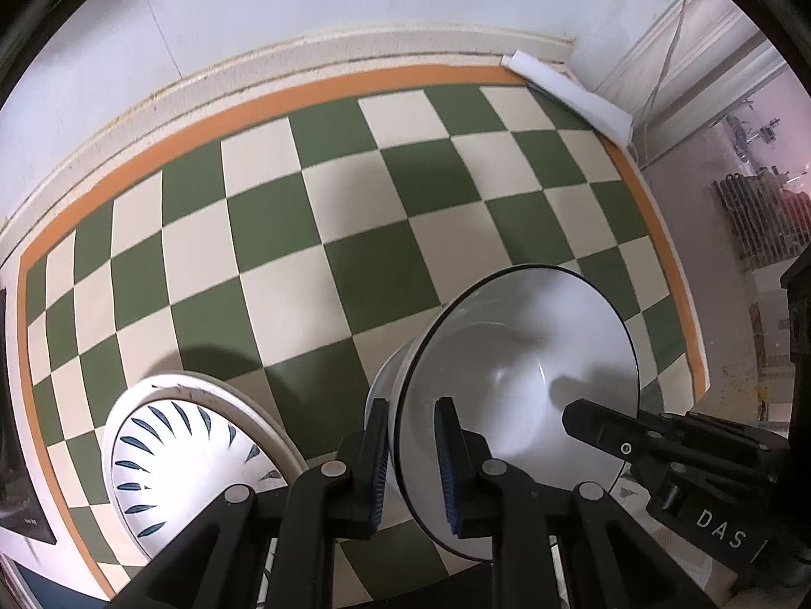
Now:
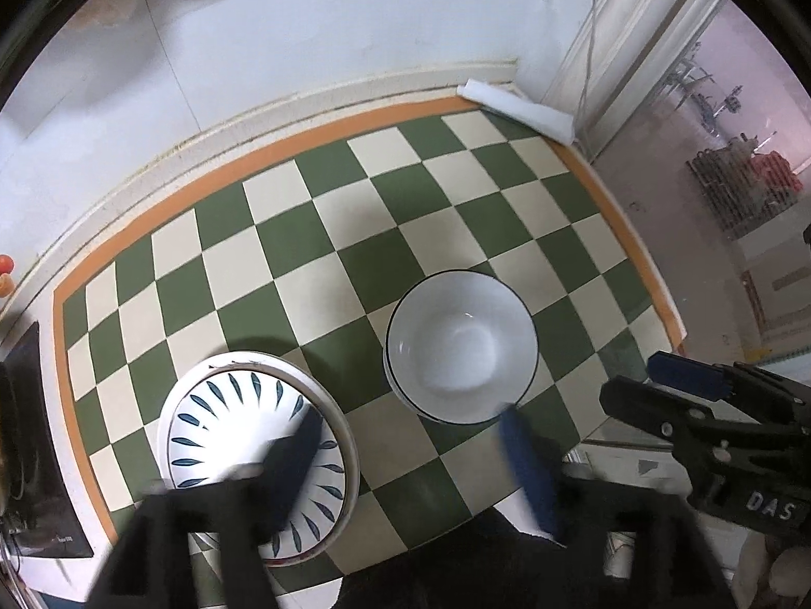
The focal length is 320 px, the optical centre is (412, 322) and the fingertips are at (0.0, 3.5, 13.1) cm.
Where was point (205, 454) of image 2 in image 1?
[151, 479]
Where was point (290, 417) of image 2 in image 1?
[245, 461]
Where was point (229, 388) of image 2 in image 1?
[175, 415]
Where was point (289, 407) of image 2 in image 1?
[243, 449]
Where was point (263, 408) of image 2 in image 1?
[214, 443]
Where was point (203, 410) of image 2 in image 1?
[147, 434]
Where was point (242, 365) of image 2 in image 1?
[189, 393]
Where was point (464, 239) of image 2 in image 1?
[492, 247]
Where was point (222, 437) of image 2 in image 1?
[170, 464]
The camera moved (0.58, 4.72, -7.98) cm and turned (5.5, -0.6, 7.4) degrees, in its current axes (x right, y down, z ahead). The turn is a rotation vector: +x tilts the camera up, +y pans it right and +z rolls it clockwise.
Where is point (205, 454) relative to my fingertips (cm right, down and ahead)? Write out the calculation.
In image 1: (151, 479)
Lens distortion: too large to triangulate
Depth: about 24.4 cm
Right of the camera: about -20.2 cm
Down from the camera: about 12.8 cm
Offset = (right, down, depth) - fingertips = (-20.2, 12.8, 24.4) - (0.0, 3.5, 13.1) = (-20.2, 9.3, 11.3) cm
If I closed now, would that point be between the fingertips? no
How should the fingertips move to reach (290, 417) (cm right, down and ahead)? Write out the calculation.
In image 1: (245, 461)
Lens distortion: too large to triangulate
Depth: about 26.4 cm
Right of the camera: about -10.9 cm
Down from the camera: about 8.6 cm
Offset = (right, down, depth) - fingertips = (-10.9, 8.6, 26.4) - (0.0, 3.5, 13.1) = (-10.9, 5.1, 13.3) cm
If I closed now, would that point be between the fingertips? no
